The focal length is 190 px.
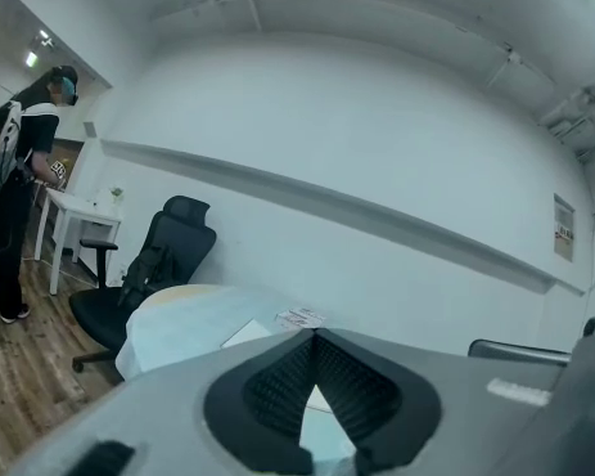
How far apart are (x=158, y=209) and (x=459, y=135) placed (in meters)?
2.485

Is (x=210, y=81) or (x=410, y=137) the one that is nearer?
(x=410, y=137)

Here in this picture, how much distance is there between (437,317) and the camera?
1065 millimetres

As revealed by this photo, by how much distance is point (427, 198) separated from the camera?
3.393ft

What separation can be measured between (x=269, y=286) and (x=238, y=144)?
1.016 m

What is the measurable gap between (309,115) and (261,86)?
531mm

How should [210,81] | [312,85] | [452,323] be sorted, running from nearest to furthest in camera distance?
[452,323] → [312,85] → [210,81]

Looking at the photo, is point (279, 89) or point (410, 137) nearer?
point (410, 137)

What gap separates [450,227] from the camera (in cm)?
99.1

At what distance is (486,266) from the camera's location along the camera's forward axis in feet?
3.409

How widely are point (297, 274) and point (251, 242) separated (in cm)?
39.3

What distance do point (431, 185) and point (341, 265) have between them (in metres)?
0.771

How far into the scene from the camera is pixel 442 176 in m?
1.033

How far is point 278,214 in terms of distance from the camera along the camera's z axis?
4.365 feet

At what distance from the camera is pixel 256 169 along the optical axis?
1241 millimetres

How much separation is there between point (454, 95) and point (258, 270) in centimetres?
206.4

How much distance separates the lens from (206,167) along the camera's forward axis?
1.479 meters

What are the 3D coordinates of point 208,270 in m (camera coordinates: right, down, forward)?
(-0.658, 0.243, 1.365)

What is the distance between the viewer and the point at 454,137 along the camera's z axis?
1045 mm

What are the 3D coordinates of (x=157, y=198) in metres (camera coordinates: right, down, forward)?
(-1.267, -0.352, 1.534)

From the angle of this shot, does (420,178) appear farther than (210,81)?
No

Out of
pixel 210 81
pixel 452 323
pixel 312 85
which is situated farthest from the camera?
pixel 210 81

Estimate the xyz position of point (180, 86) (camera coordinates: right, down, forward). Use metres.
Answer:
(-1.194, -1.516, 1.500)
